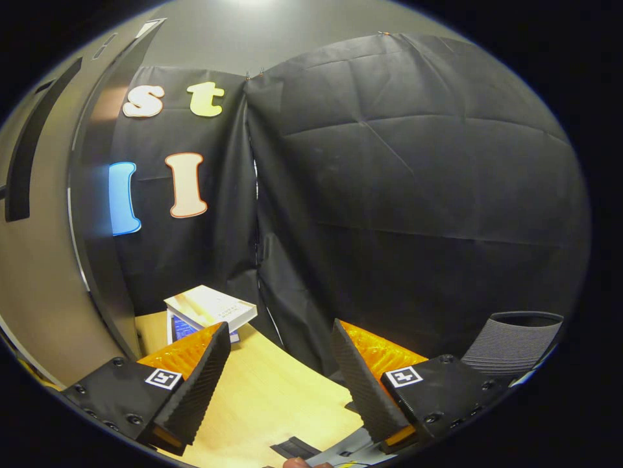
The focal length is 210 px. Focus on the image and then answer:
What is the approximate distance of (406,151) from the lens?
1.560 ft

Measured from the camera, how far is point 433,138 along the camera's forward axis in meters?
0.420

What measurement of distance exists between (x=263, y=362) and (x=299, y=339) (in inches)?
19.95

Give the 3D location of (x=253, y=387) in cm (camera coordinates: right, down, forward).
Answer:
(-11.3, 39.4, 33.5)

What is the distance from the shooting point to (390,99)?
0.452 meters

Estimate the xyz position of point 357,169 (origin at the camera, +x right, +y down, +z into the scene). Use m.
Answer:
(0.140, -0.210, 0.575)

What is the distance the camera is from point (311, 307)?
2.816 ft

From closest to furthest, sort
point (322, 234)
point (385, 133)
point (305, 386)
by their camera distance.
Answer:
point (305, 386), point (385, 133), point (322, 234)

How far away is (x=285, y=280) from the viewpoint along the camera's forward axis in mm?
894

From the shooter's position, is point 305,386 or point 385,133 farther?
point 385,133

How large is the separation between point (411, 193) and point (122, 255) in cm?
91.5

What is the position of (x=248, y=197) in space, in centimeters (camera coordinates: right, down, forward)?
(-27.7, -18.7, 87.9)

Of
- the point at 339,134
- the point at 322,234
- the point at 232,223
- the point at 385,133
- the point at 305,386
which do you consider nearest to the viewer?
the point at 305,386

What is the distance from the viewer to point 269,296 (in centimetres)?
91.4

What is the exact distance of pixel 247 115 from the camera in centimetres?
85.0

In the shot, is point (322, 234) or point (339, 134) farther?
point (322, 234)

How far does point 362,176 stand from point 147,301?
35.04 inches

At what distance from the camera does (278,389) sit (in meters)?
0.340

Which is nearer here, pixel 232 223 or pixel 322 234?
pixel 322 234

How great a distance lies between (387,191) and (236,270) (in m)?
0.729

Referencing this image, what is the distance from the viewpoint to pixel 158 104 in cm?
52.9

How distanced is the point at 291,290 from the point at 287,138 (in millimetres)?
709

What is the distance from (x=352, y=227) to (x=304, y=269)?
317 mm
